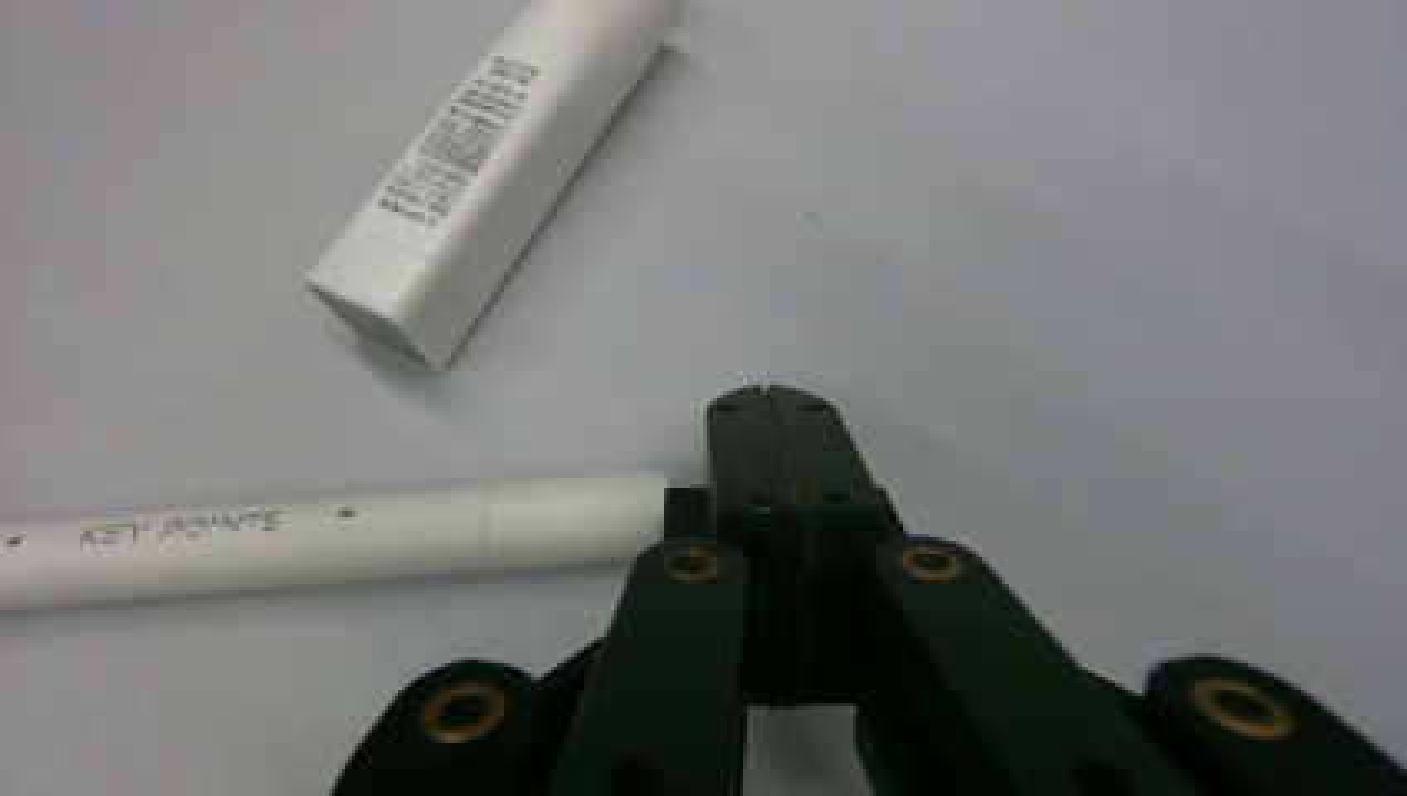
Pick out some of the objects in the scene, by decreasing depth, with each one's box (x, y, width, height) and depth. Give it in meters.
1. white rectangular box: [305, 0, 375, 371]; 0.109 m
2. white pen: [0, 471, 667, 139]; 0.102 m

